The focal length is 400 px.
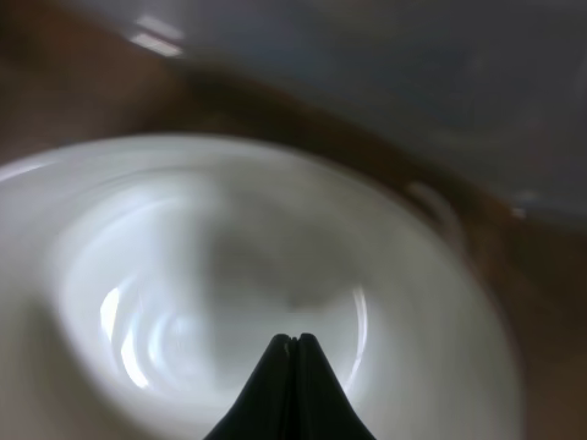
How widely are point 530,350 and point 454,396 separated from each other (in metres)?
0.032

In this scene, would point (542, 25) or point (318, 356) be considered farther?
point (542, 25)

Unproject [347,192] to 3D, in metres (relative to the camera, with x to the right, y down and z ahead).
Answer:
(0.016, -0.008, 0.115)

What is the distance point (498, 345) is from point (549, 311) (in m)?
0.022

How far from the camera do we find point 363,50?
106 mm

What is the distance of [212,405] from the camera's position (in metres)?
0.126

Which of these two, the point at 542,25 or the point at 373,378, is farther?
the point at 373,378

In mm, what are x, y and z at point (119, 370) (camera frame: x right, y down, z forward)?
(-54, 47, 122)

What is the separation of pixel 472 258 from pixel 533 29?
68mm

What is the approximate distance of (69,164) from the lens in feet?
0.337

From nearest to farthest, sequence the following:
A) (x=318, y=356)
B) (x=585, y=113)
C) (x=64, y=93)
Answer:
(x=318, y=356), (x=64, y=93), (x=585, y=113)

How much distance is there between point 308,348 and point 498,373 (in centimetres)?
9.3

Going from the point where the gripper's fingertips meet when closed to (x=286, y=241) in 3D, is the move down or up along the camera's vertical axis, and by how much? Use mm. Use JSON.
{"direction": "up", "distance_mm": 28}

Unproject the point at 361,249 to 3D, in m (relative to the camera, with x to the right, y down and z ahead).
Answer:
(0.020, 0.009, 0.120)

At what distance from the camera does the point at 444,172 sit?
0.118 m

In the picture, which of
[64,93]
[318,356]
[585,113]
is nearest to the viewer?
[318,356]

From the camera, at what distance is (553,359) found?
14.2 cm

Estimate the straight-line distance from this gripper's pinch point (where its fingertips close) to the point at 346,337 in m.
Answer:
0.038

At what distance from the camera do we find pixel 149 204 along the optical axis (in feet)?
0.361

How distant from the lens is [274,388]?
0.216ft

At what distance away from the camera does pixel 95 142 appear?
0.335 feet

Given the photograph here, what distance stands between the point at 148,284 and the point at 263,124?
57 mm

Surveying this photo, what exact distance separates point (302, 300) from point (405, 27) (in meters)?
0.083

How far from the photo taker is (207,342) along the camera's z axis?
0.122 metres

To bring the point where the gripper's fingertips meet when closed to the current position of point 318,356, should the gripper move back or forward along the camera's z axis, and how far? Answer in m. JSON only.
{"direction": "back", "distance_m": 0.017}

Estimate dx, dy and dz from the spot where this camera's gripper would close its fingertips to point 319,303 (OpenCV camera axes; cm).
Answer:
(0.9, -0.8, 2.9)
